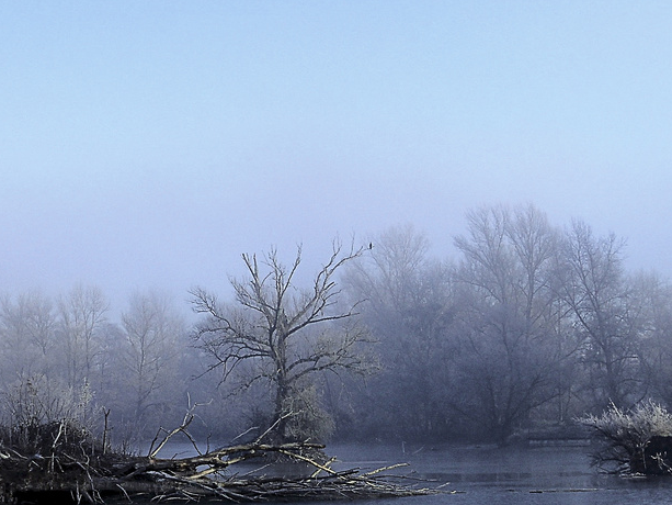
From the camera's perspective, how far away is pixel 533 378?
5666cm

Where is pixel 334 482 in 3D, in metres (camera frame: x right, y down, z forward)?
(-0.06, 3.99, 22.46)

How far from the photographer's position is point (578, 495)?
22674 mm

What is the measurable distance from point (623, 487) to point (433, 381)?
108 ft

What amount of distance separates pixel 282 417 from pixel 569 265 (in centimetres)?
3971

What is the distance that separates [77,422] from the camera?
823 inches

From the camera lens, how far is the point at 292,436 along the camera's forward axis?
36643 mm

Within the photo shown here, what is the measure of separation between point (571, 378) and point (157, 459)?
4133 cm

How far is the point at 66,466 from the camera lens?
20.0 meters

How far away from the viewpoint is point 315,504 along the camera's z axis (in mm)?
21002

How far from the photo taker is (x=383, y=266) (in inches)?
2554

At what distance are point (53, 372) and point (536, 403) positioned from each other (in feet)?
71.1

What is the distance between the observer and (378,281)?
63947mm

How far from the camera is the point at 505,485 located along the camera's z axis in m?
25.8

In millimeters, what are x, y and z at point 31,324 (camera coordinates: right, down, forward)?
(-16650, 3929, 69003)

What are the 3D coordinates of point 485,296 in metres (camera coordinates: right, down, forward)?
(6.61, 2.11, 60.59)

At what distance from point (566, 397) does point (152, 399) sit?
1973 centimetres
